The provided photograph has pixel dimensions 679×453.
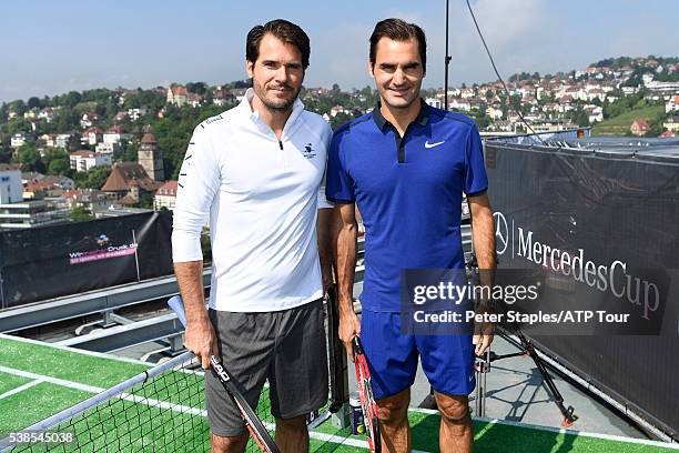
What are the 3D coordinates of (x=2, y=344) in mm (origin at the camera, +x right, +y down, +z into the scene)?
(-3536, 1241, 6914)

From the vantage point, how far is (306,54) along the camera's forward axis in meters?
2.75

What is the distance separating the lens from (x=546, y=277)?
6.77m

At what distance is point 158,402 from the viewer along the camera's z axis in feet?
16.4

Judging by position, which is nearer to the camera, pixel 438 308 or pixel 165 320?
pixel 438 308

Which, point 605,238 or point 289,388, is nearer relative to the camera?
point 289,388

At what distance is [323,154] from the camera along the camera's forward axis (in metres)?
2.88

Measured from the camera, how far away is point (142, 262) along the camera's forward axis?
368 inches

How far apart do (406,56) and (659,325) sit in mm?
3499

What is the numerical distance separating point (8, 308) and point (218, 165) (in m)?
6.72

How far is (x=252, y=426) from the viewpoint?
2.74 metres

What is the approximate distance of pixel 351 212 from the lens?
2967 millimetres

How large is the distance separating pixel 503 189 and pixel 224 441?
5.69 m

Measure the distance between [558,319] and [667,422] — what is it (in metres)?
1.83

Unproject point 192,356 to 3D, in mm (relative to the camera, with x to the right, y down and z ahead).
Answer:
(-735, 652, 3293)

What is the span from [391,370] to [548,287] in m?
4.20

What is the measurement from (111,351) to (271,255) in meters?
4.91

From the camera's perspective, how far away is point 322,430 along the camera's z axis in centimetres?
452

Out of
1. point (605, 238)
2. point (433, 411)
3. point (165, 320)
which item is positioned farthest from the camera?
point (165, 320)

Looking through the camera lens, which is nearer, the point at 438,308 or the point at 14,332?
the point at 438,308

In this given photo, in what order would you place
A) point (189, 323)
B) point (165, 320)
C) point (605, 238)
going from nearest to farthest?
1. point (189, 323)
2. point (605, 238)
3. point (165, 320)

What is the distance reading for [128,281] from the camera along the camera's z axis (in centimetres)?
920

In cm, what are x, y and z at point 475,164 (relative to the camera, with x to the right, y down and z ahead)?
(57, -26, 276)
